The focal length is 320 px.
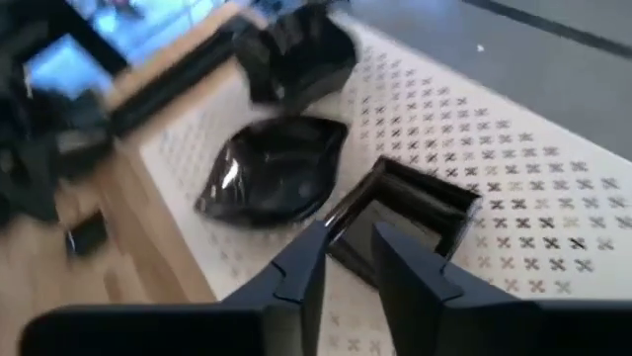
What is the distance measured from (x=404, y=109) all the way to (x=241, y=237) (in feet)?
0.484

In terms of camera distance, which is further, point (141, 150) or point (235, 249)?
point (141, 150)

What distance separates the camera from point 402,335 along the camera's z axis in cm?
7.8

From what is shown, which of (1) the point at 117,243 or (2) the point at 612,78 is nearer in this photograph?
(1) the point at 117,243

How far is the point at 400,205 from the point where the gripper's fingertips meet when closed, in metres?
0.086

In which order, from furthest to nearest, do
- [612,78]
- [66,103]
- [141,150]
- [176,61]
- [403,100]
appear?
[612,78], [176,61], [66,103], [141,150], [403,100]

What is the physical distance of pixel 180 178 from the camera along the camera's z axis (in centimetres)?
26.2

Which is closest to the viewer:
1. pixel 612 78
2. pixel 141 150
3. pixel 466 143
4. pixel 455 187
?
pixel 455 187

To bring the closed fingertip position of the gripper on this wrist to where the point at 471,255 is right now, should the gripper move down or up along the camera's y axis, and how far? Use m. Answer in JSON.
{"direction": "down", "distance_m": 0.024}

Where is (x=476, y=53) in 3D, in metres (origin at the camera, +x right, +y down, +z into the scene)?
(0.751, -0.602, 1.543)

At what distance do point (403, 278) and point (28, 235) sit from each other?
65.1 centimetres

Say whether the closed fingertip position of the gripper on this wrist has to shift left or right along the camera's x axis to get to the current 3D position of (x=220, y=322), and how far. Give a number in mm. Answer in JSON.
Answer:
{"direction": "left", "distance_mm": 22}

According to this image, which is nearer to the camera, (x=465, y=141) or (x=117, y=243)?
(x=465, y=141)

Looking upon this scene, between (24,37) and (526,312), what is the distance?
1.062 metres

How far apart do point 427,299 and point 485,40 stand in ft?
6.036

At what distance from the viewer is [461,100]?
0.223 metres

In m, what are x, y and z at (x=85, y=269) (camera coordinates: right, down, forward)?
(-0.328, 0.127, 0.438)

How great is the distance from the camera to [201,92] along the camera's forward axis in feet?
1.841

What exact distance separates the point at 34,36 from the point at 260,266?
920mm

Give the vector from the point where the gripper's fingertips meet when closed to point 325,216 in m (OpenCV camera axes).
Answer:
(-0.008, 0.006, 0.098)

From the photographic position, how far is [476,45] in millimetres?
1568

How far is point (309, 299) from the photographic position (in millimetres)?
64

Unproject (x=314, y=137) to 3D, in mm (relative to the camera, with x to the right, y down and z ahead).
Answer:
(-5, -26, 213)

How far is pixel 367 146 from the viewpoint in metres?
0.226

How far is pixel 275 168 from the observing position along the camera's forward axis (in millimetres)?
211

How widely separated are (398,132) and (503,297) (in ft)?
0.572

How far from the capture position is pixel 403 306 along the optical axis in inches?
3.03
